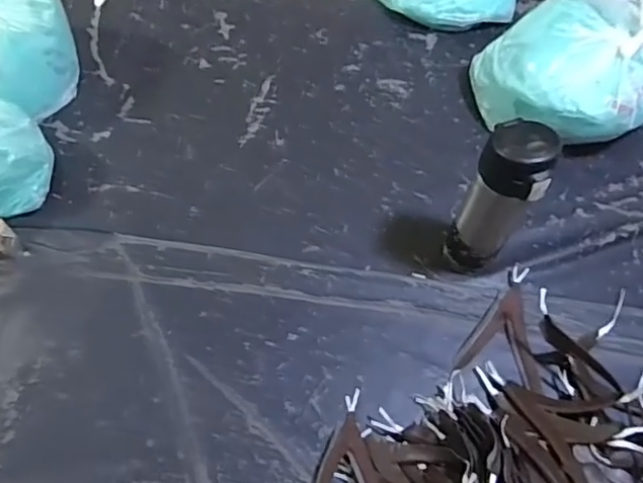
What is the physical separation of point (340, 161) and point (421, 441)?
401mm

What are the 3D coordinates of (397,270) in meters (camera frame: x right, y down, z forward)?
(0.094, 0.039, 0.734)

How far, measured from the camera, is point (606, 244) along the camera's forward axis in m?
0.760

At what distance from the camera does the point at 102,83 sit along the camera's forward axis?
90.7 centimetres

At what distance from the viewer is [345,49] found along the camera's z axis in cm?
92.5

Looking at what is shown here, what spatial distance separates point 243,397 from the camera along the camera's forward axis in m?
0.659

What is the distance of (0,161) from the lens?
0.725 m

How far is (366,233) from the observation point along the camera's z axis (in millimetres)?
765

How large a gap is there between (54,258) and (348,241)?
39.0 cm

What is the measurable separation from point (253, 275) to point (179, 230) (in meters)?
0.127

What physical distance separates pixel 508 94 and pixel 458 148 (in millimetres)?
92

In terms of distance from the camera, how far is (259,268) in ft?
2.418

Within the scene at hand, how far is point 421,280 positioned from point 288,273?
168 mm

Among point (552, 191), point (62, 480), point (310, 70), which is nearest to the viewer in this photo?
point (62, 480)

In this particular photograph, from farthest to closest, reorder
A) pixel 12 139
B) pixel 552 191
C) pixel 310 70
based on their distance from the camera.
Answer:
pixel 310 70
pixel 552 191
pixel 12 139

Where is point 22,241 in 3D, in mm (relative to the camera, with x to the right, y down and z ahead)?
(-401, 0, 736)

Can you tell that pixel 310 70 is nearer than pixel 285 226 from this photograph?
No

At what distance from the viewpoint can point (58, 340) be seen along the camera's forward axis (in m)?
0.684

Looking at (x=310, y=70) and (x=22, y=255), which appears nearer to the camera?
(x=22, y=255)

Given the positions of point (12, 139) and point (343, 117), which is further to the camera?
point (343, 117)

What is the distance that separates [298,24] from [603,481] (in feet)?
2.532

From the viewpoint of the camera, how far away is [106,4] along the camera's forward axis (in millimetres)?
993

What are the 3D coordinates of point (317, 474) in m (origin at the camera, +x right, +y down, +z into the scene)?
(-0.005, 0.257, 0.615)
